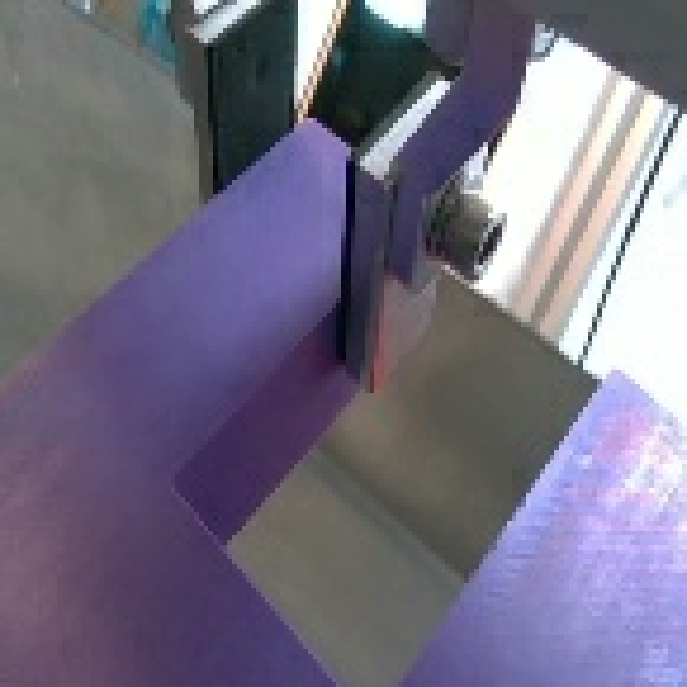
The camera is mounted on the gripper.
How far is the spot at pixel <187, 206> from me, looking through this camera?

It's about 52.6 cm away.

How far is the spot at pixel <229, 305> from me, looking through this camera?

It's about 18.5 cm away.

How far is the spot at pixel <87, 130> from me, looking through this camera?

It's about 43.8 cm away.

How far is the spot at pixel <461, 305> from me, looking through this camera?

It's about 58.9 cm away.

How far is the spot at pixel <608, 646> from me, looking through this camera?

It's about 14.9 cm away.

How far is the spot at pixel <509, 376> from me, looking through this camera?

It's about 56.9 cm away.

